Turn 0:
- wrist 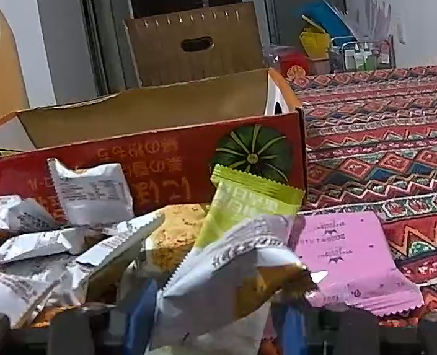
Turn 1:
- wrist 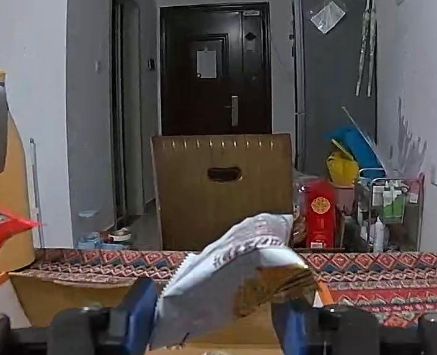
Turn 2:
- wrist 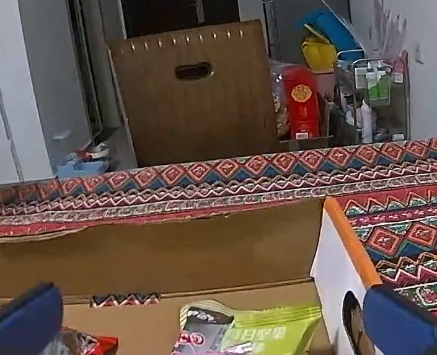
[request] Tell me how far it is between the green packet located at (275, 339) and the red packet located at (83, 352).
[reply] 12 centimeters
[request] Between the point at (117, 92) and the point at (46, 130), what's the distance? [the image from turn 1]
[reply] 114 centimeters
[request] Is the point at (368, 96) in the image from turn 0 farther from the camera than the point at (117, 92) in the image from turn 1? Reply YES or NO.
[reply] NO
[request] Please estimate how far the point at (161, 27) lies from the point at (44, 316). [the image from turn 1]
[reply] 477 centimeters
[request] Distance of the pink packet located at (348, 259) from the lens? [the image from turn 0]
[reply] 22 centimeters
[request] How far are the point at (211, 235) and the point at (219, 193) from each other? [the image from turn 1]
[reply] 12 centimeters
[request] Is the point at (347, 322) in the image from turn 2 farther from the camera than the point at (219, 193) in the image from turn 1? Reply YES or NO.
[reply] NO
